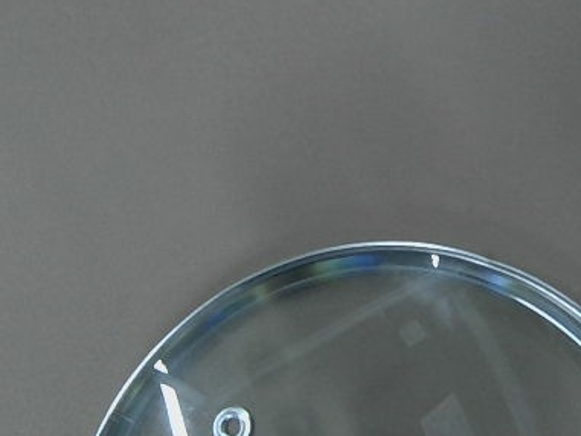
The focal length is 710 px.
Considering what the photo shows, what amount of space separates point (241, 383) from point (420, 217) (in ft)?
0.237

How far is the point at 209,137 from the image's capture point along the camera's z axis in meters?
0.220

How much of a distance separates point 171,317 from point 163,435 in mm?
33

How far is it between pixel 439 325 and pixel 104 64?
13.0 centimetres

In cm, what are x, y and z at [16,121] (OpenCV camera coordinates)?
(-8.3, -3.0, 22.4)

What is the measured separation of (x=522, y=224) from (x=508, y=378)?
46 mm

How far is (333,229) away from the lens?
0.215 meters

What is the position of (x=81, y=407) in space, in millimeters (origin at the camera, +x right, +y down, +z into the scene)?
(-61, 56, 214)

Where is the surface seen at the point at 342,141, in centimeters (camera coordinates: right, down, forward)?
(1.6, -2.4, 21.8)

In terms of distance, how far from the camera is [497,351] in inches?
8.07

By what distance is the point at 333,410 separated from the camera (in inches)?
8.13

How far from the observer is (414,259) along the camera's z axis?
0.681 feet

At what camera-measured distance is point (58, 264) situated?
0.219 metres

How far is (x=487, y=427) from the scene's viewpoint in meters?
0.203

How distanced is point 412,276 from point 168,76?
97mm

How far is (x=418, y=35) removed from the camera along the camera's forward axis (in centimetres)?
21.9

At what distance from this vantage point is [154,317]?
0.216 m

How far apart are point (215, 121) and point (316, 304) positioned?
0.064m
